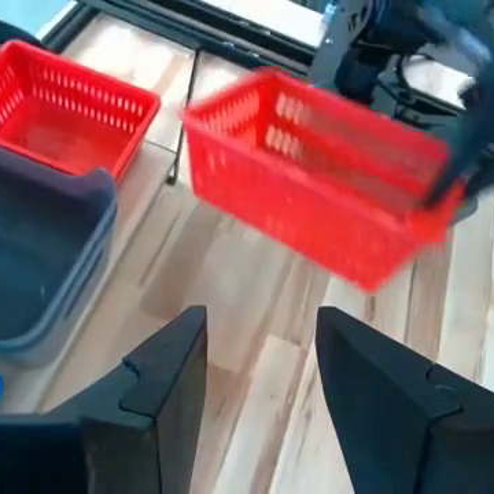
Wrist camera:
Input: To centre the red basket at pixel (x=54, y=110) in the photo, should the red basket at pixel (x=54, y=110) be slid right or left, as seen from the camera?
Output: right
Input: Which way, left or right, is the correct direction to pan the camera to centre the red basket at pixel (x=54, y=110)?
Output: left
